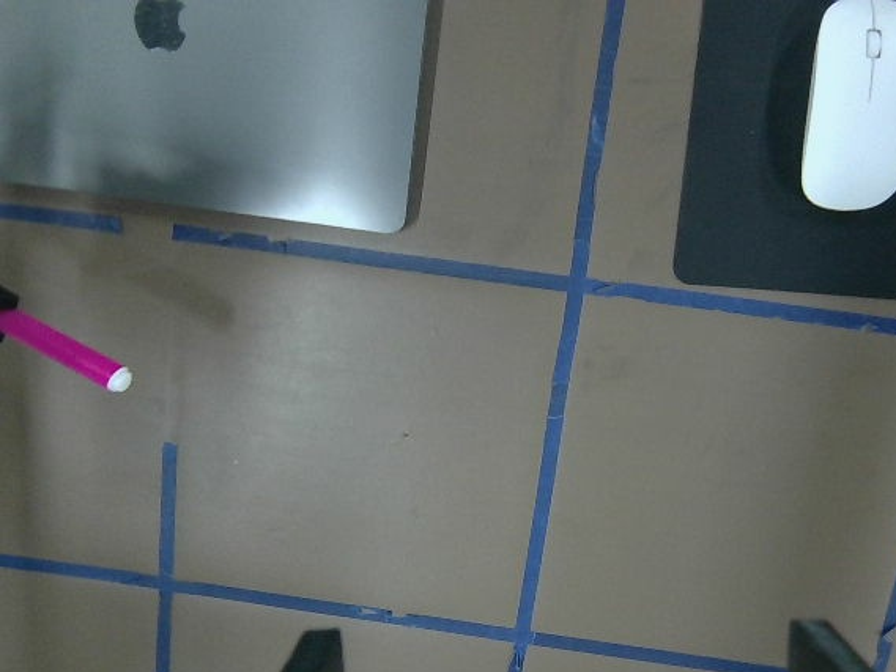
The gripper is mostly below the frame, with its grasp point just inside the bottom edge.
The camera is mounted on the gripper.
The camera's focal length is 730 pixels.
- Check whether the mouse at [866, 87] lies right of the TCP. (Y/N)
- Y
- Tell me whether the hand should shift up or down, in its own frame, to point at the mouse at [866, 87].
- You'd move up.
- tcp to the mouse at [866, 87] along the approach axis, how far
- I'd say 24.7 cm.
